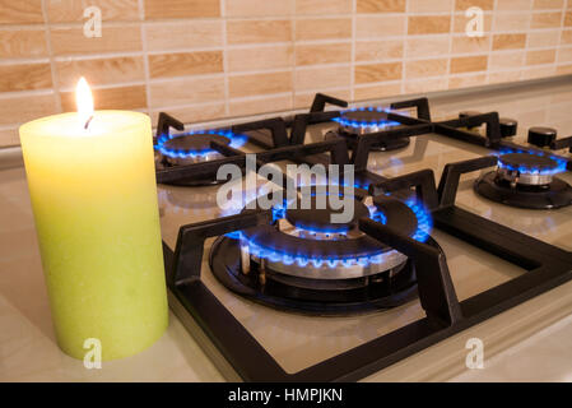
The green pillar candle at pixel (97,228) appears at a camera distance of 18 in.
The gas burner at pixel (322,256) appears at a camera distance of 20 in.
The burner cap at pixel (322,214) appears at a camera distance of 22 in.
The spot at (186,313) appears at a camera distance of 20 in.
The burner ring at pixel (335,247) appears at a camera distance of 21 in.
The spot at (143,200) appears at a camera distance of 18 in.
